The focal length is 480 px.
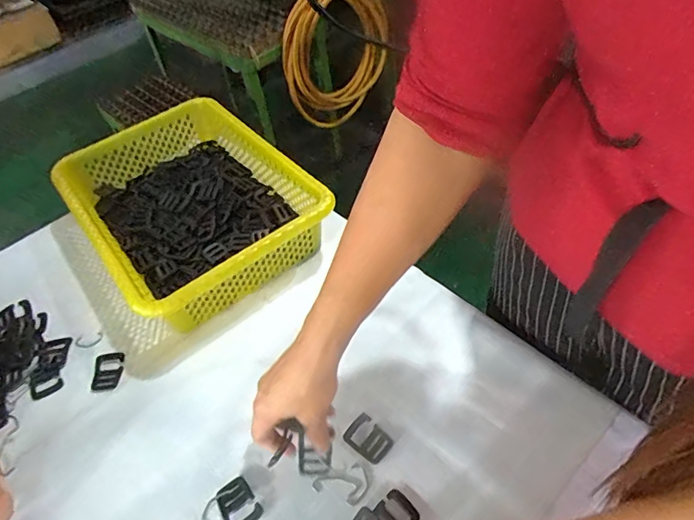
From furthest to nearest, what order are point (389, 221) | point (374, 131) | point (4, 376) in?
1. point (374, 131)
2. point (4, 376)
3. point (389, 221)

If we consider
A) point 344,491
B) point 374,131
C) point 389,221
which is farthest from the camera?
point 374,131

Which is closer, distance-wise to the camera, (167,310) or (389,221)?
(389,221)

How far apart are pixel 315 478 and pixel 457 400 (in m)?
0.159

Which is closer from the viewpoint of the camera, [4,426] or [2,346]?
[4,426]

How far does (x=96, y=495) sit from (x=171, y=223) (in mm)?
342

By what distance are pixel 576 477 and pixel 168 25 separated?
6.606ft

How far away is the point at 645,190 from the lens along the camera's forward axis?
11.49 inches

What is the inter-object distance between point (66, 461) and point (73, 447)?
1.5cm

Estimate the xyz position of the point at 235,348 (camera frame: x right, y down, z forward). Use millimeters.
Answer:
(-127, 101, 545)

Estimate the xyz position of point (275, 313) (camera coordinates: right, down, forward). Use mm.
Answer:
(-85, 64, 574)

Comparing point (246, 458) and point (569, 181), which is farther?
point (246, 458)

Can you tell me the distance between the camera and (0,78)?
2.311 meters

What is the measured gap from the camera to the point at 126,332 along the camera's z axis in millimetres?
573

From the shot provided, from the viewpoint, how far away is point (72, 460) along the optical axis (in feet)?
1.562

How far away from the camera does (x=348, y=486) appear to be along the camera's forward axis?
1.418ft

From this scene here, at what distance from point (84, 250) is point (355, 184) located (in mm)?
1492

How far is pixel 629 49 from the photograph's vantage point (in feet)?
0.739

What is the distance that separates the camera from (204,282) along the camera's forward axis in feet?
1.670

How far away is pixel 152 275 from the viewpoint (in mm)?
600

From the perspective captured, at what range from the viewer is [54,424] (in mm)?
504

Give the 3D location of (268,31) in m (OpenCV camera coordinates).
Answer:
(-0.219, -0.639, 1.335)

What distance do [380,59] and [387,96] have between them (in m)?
0.486
